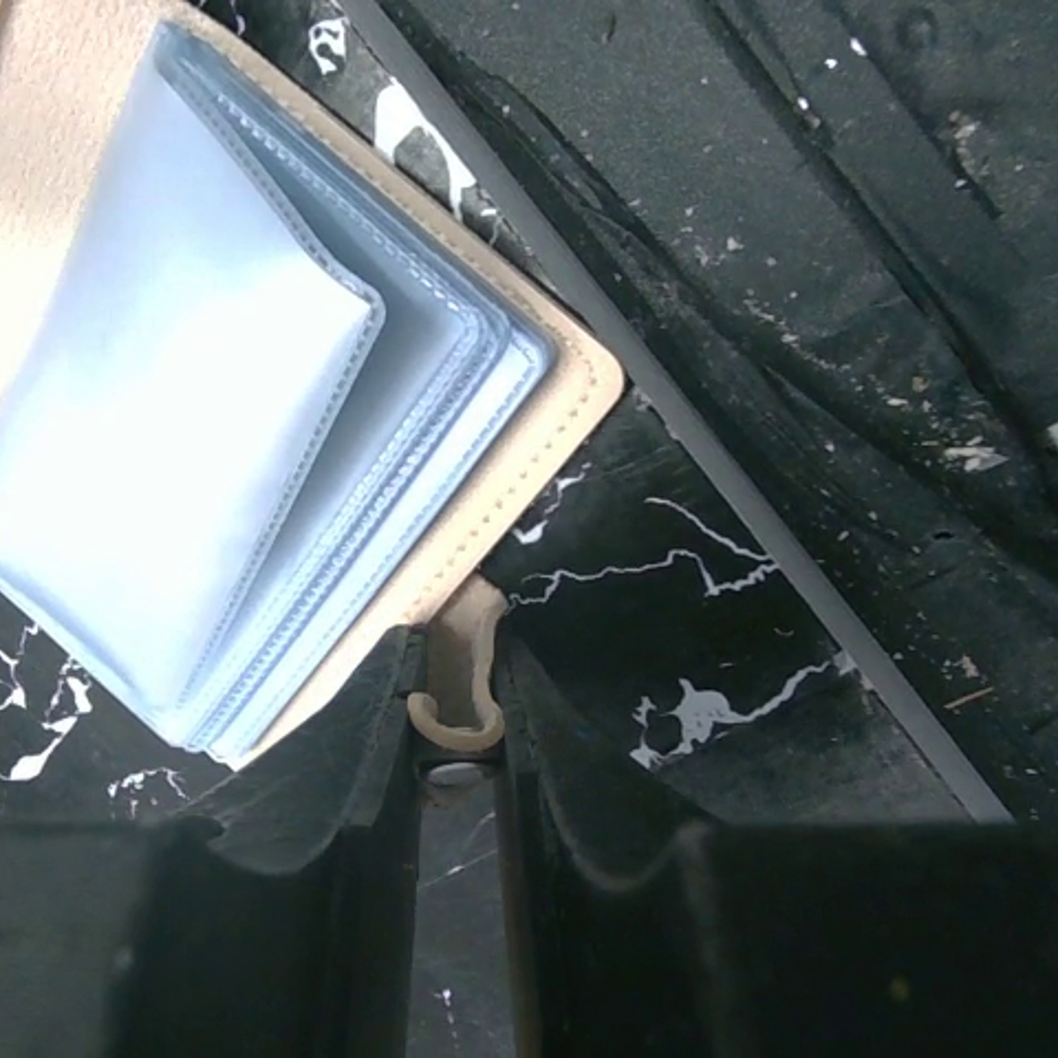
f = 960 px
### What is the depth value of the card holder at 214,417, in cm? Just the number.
13

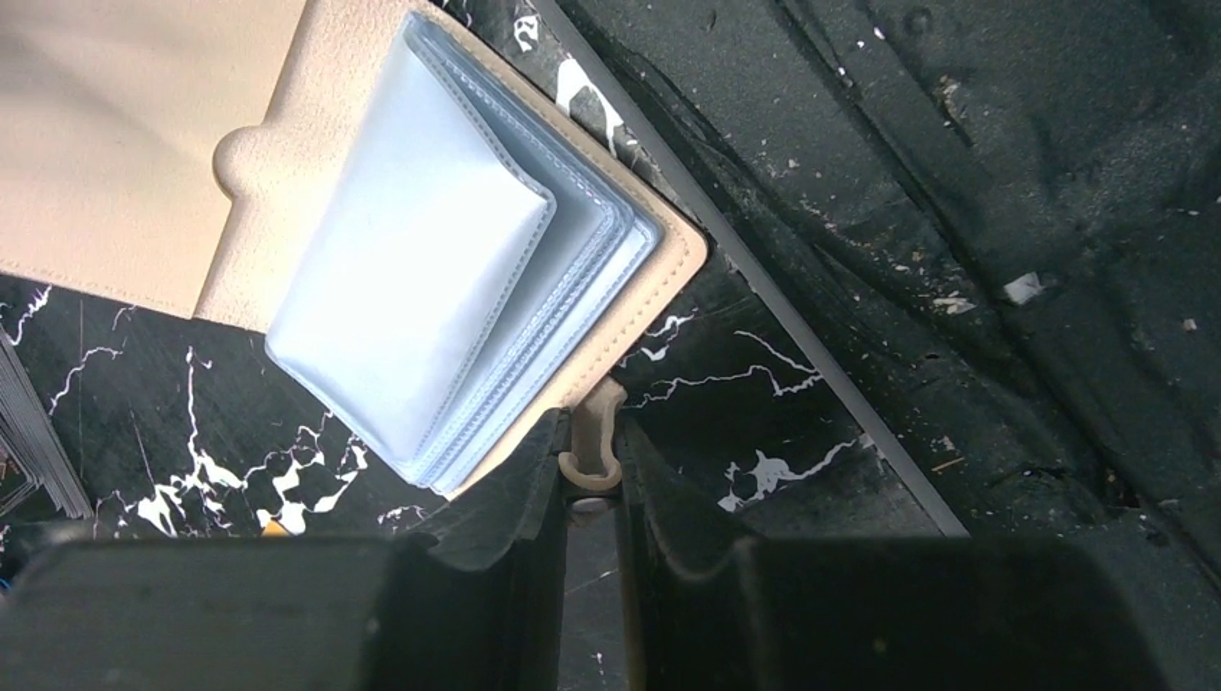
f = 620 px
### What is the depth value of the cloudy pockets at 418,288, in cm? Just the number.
14

